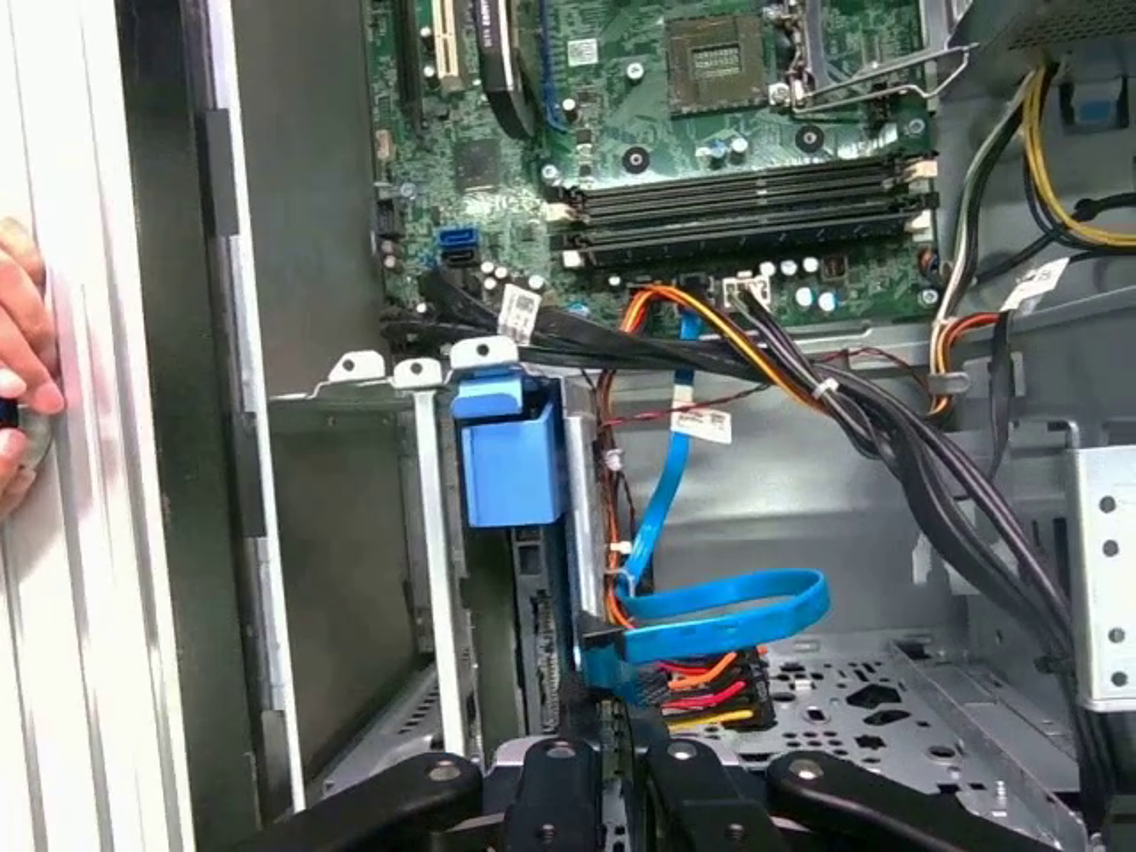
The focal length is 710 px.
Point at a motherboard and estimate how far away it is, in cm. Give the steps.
Position in the image: (577, 151)
Endpoints: (377, 163), (932, 163)
Apparent span = 932 - 377 = 555 px
Actual span ≈ 24.0 cm
Depth = focal length · actual span / apparent span = 710 · 24.0 / 555 = 30.7 cm
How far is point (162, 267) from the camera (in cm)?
17.2
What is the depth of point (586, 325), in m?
0.249
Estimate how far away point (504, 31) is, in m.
0.250
